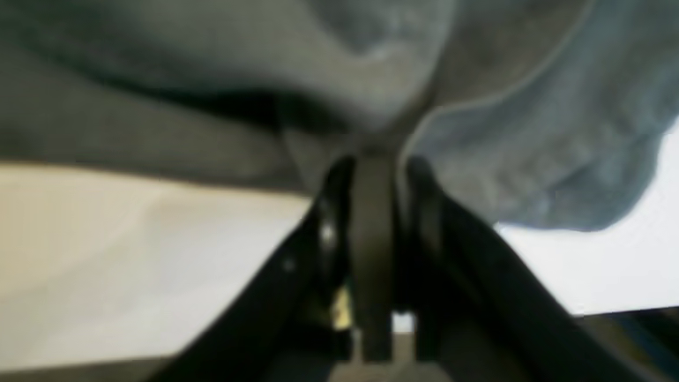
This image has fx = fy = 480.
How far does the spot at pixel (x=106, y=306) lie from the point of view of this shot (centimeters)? 16.3 cm from the camera.
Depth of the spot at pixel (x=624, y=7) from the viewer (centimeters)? It's about 17.3 cm away.
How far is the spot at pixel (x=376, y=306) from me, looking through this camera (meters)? The depth is 0.094 m.
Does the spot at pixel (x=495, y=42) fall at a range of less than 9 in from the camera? yes
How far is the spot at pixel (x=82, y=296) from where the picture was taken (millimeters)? 159 mm or so.
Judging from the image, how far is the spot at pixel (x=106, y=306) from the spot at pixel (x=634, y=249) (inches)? Approximately 10.4 in.
